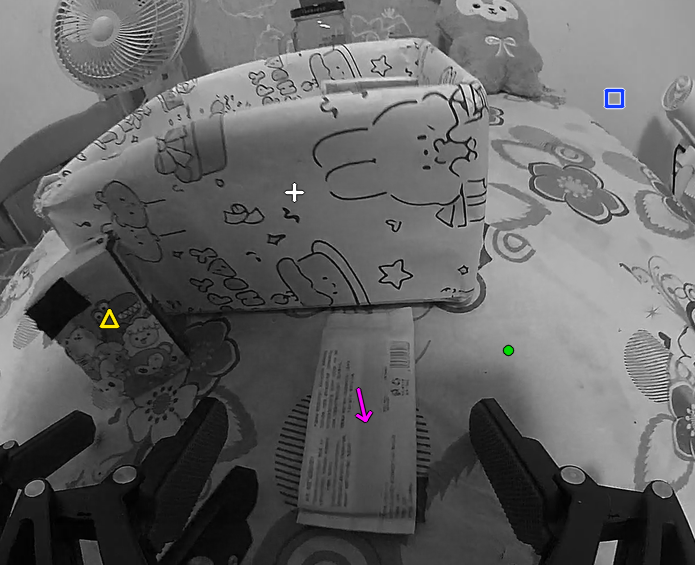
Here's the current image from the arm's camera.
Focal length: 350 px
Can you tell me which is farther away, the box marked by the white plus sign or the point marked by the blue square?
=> the point marked by the blue square
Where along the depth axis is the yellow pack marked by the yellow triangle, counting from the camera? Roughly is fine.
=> around 5 in
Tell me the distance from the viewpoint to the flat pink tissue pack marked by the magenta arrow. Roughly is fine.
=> around 5 in
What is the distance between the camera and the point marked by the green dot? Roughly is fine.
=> around 5 in
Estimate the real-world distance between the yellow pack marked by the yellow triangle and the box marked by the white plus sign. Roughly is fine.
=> around 4 in
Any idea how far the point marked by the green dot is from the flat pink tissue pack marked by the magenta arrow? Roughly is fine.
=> around 3 in
